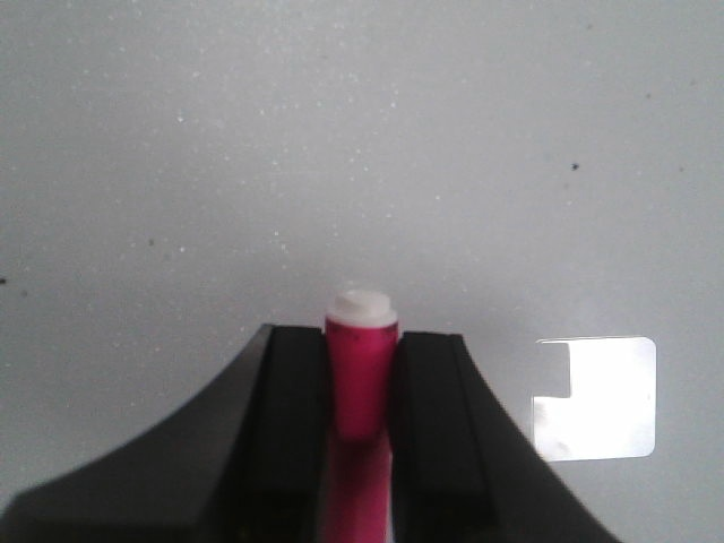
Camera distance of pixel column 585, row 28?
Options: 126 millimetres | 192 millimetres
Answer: 126 millimetres
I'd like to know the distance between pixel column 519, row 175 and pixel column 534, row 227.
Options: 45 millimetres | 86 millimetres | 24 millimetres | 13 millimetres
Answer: 13 millimetres
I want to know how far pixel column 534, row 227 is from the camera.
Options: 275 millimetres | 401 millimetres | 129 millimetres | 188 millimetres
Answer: 129 millimetres
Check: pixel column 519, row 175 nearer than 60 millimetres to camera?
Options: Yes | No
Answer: No
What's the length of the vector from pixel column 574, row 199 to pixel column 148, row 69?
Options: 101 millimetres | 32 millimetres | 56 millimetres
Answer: 101 millimetres
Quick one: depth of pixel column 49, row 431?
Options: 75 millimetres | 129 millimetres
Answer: 129 millimetres
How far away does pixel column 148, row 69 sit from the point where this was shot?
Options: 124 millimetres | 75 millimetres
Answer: 124 millimetres
